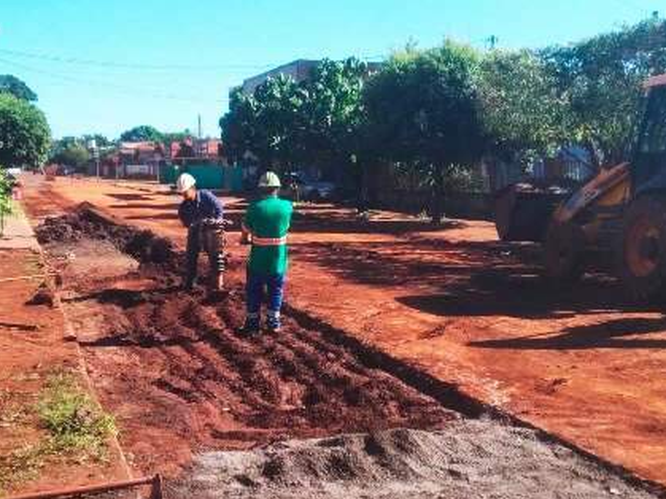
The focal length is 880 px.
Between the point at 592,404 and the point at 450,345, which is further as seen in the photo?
the point at 450,345

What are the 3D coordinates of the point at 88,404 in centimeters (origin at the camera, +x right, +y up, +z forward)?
(-176, -112, 643)

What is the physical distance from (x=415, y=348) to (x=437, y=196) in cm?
1982

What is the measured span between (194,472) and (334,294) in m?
7.56

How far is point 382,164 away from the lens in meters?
39.2

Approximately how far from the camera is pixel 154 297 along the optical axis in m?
12.5

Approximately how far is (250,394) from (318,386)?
599mm

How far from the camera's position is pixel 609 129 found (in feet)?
70.0

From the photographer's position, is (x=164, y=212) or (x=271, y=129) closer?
(x=164, y=212)

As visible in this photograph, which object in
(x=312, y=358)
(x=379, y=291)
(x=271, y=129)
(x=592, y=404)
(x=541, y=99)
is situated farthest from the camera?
(x=271, y=129)

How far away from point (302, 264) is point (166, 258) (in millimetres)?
2790

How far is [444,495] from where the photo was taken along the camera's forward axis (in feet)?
16.1

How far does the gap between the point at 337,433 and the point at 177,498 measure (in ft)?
5.13

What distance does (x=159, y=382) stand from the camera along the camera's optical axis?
803 centimetres

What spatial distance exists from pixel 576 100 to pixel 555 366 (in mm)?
14229

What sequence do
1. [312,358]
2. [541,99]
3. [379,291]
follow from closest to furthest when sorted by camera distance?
1. [312,358]
2. [379,291]
3. [541,99]

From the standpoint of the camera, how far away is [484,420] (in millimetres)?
6422

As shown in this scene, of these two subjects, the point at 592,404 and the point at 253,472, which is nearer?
the point at 253,472

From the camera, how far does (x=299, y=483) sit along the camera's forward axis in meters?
5.11

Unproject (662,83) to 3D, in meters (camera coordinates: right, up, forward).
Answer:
(4.33, 2.19, 11.49)

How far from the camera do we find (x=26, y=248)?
1899cm

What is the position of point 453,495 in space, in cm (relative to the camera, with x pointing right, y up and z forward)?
(68, -138, 491)

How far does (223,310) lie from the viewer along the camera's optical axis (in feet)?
37.7
